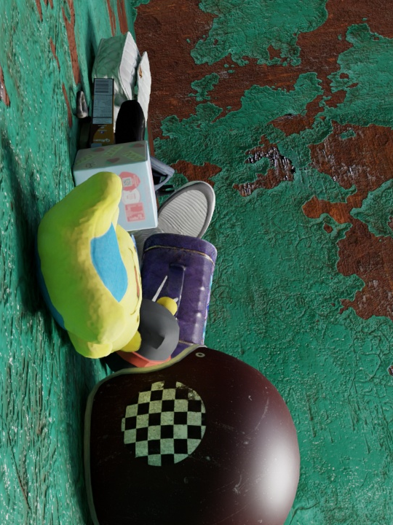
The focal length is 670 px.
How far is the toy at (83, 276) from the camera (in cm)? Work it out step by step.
Opposite edges: (98, 172), (134, 351)
Actual span ≈ 16.9 cm
Apparent span = √((134 − 98)² + (351 − 172)²) = 183 px
Distance = focal length × actual span ÷ apparent span = 670 × 16.9 ÷ 183 = 61.9 cm
